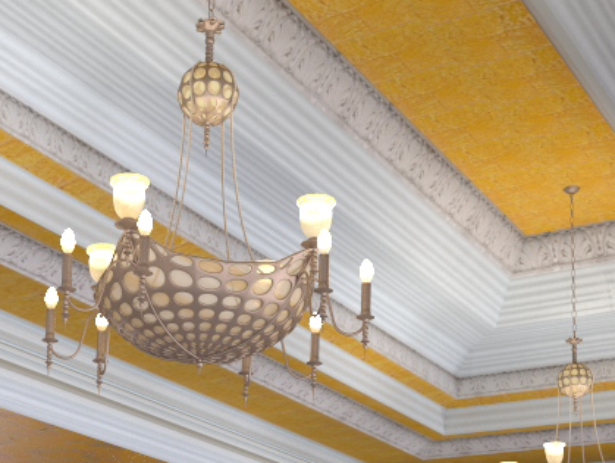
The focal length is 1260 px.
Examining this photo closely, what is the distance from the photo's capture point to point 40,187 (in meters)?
5.64

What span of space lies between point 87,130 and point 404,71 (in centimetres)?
172

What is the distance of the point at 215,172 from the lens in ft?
21.0

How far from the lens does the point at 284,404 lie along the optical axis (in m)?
8.18

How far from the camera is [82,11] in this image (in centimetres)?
513

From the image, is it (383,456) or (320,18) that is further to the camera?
(383,456)

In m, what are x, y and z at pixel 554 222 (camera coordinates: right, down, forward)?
(1.55, -0.02, 8.40)

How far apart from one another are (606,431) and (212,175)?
4.06 metres

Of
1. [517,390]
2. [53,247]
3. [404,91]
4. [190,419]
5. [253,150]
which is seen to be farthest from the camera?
[517,390]

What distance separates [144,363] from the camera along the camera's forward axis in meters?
7.30

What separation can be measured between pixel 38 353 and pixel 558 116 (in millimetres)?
3003

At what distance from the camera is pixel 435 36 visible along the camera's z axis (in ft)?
20.7

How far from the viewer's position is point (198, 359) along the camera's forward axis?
155 inches

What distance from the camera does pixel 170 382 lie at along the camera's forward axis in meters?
7.69

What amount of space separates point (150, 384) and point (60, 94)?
2.53 metres

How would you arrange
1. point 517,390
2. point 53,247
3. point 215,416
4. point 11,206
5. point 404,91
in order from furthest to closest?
point 517,390
point 215,416
point 404,91
point 53,247
point 11,206

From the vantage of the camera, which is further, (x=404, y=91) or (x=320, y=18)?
(x=404, y=91)

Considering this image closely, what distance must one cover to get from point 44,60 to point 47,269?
1.07 metres

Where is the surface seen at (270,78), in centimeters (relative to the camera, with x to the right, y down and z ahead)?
(-18, -68, 612)

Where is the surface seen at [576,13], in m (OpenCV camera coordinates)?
(1.00, -0.79, 5.21)

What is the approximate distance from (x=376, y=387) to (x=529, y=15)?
3.07m

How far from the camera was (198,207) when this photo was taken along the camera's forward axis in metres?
6.48
